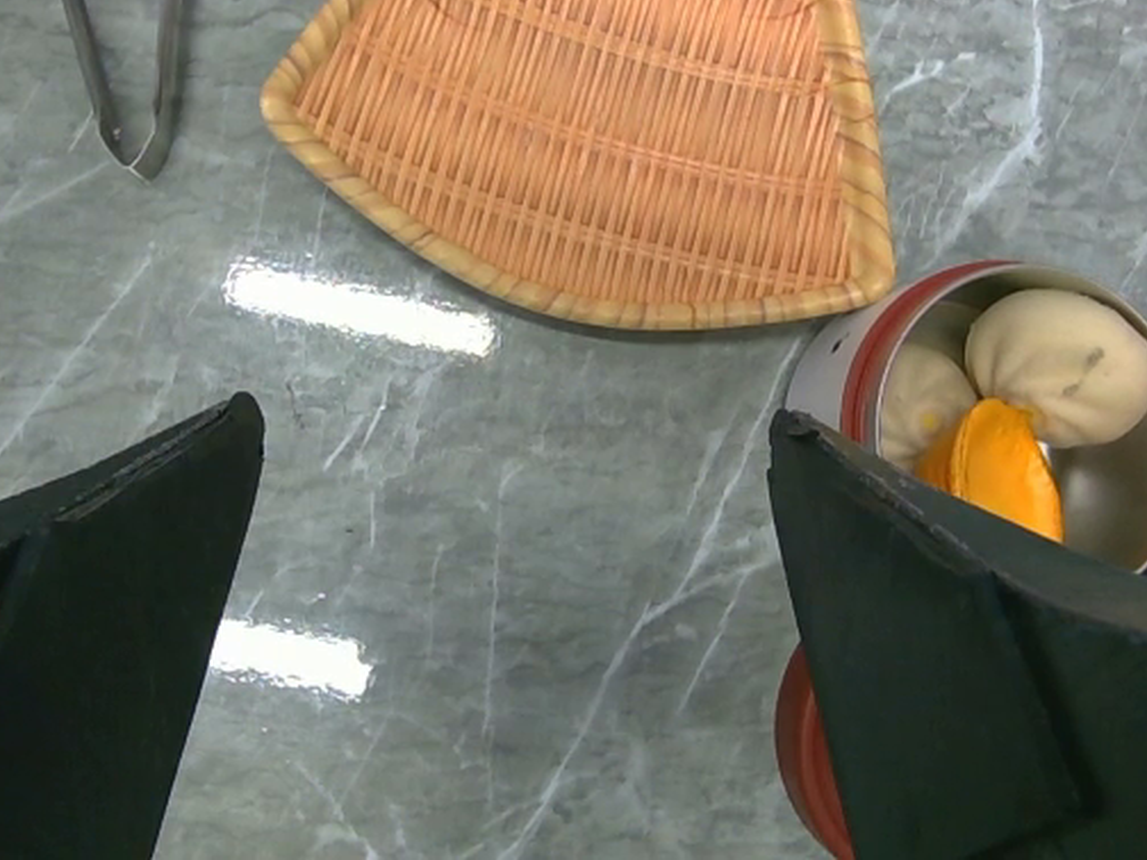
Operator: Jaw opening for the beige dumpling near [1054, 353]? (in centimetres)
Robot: Looks like 4.0 centimetres.
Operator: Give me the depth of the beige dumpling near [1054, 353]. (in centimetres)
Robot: The beige dumpling near [1054, 353] sits about 28.4 centimetres away.
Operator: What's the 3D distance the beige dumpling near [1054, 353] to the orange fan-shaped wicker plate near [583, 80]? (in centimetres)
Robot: Around 19.2 centimetres, point to point.
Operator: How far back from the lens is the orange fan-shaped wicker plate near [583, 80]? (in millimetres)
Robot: Approximately 347 millimetres.
